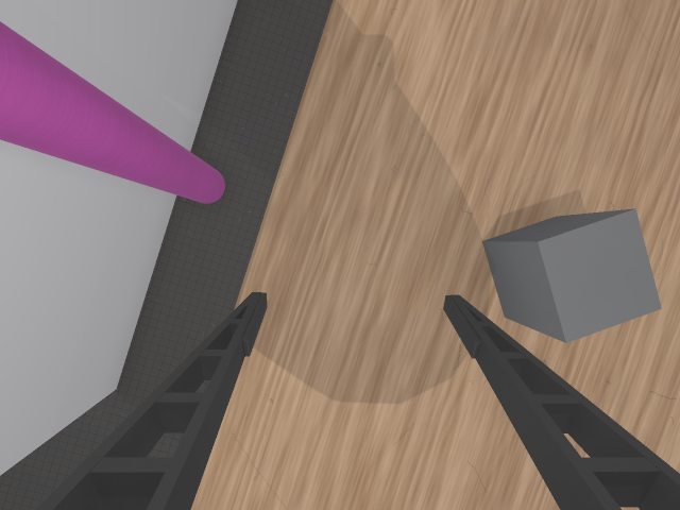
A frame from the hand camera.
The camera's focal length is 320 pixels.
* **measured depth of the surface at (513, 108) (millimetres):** 188
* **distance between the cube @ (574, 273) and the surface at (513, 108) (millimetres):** 104
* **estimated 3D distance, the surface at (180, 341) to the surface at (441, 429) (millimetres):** 768
